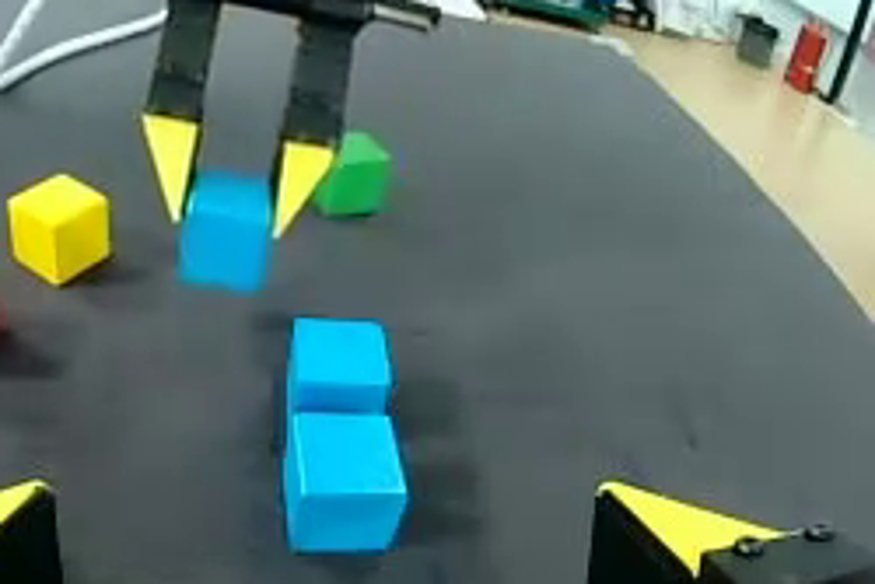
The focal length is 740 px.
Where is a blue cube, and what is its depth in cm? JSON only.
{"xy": [341, 463], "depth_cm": 19.8}
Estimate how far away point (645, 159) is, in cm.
49.4
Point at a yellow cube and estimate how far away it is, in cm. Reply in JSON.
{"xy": [61, 218], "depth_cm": 27.4}
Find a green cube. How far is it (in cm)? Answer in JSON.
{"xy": [355, 183], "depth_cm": 35.5}
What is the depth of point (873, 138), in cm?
343.1
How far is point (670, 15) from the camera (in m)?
4.247
